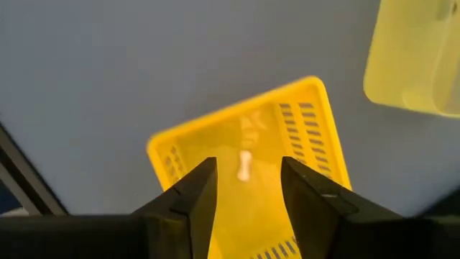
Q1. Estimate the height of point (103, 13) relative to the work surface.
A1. 0.0 cm

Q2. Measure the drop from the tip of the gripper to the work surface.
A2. 8.7 cm

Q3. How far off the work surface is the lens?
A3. 18.7 cm

